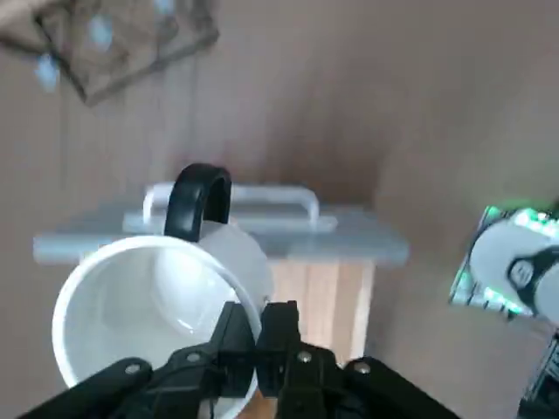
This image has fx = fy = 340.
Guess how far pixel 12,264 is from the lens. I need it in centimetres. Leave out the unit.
58
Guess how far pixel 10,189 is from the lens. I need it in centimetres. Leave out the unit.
55
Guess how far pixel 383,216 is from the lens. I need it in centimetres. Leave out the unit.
61
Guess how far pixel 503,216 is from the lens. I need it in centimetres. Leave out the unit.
63
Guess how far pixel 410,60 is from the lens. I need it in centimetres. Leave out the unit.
54
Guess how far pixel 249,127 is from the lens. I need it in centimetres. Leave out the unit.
55
